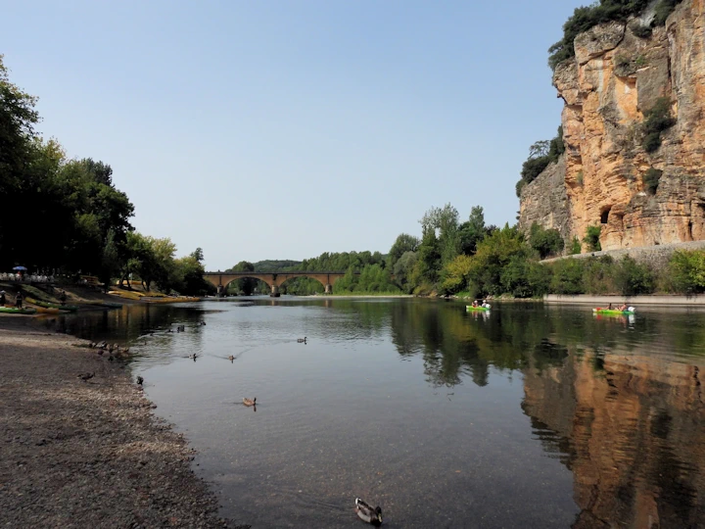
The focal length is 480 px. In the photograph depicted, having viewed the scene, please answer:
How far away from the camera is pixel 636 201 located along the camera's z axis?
60.3m

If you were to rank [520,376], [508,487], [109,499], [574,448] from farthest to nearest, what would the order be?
[520,376] > [574,448] > [508,487] > [109,499]

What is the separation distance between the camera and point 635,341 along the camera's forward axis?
2516 centimetres

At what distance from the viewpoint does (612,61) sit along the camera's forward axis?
67000 millimetres

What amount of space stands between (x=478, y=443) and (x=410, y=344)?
648 inches

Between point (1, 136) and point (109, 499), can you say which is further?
point (1, 136)

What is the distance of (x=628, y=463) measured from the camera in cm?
880

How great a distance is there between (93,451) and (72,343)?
52.6 feet

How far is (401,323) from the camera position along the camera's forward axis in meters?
40.4

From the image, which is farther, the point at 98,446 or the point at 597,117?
the point at 597,117

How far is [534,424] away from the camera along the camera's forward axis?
1151cm

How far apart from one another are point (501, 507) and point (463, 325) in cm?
3036

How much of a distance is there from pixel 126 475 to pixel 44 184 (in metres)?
45.2

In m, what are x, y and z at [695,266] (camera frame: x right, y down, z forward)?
(34.82, 0.25, 48.25)

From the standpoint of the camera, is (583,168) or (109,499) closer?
(109,499)

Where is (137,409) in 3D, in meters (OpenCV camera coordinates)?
(-5.48, 3.71, 12.12)

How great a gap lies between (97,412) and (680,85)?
2674 inches

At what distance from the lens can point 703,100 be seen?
53.3 metres

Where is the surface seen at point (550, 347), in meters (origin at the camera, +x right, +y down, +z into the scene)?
(9.93, 4.14, 23.81)

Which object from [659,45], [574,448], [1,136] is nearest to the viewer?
[574,448]

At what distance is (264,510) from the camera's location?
707cm

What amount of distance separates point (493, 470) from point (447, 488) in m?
1.23

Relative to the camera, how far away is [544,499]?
25.0ft
